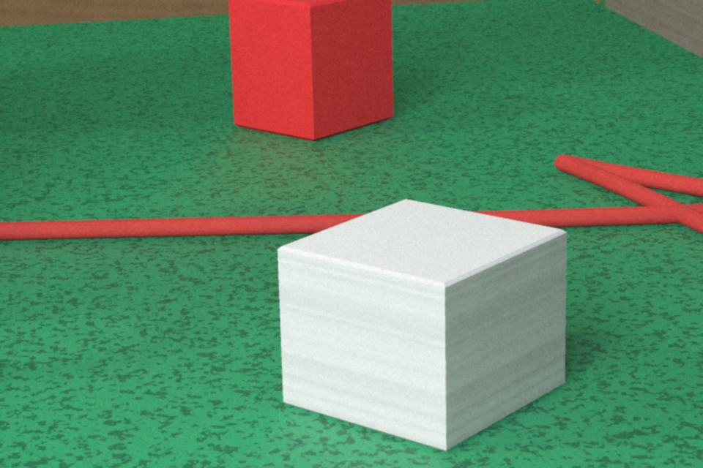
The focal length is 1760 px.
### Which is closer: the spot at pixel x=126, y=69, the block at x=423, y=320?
The block at x=423, y=320

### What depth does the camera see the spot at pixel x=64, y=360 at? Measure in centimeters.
39.5 centimeters

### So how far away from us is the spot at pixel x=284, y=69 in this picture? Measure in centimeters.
58.0 centimeters

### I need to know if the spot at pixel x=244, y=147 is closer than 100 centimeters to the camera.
Yes

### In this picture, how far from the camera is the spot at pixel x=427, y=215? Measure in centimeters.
37.5 centimeters

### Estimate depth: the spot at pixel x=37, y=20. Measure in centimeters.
152.1 centimeters

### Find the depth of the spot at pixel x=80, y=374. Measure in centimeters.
38.6 centimeters

